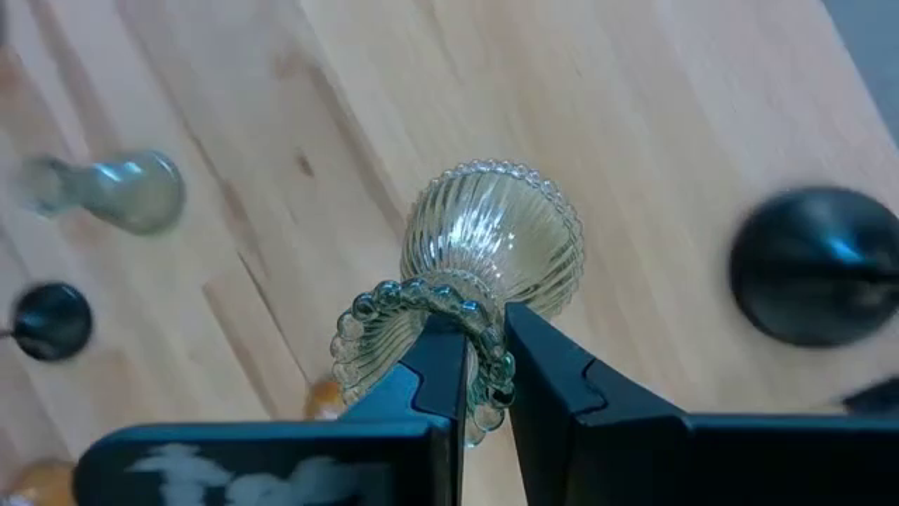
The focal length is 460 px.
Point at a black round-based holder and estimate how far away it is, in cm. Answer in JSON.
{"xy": [814, 267], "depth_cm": 17.6}
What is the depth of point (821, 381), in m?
0.19
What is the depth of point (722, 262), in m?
0.20
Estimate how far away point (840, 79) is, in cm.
18.7
